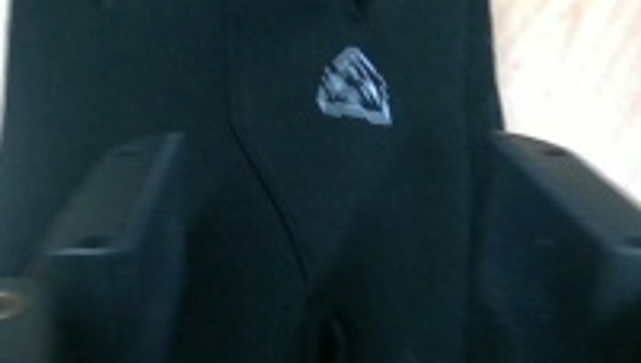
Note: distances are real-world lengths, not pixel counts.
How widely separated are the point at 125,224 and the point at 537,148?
58mm

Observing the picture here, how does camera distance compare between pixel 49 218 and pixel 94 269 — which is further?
pixel 49 218

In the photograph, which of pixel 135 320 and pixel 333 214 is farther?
pixel 333 214

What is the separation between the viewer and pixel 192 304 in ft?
0.420

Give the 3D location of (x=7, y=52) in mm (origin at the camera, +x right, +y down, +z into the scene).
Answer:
(-68, -28, 148)

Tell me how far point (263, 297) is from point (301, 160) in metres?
0.030

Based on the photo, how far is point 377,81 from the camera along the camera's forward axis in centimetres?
15.3

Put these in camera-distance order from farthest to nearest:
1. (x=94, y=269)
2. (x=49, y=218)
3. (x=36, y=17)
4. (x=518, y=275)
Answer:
(x=36, y=17) → (x=49, y=218) → (x=518, y=275) → (x=94, y=269)

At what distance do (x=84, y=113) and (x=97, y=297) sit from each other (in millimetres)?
75

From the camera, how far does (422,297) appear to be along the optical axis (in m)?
0.135

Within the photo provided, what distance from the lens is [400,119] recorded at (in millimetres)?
150

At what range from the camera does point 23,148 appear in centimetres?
13.7

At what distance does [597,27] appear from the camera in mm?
181

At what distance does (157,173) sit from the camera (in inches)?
3.70

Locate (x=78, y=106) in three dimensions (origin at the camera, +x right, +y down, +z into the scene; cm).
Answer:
(-5.0, -1.5, 14.2)

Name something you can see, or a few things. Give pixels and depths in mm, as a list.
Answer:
- top black glove (346, 11): 160 mm

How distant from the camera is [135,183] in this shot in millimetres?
91
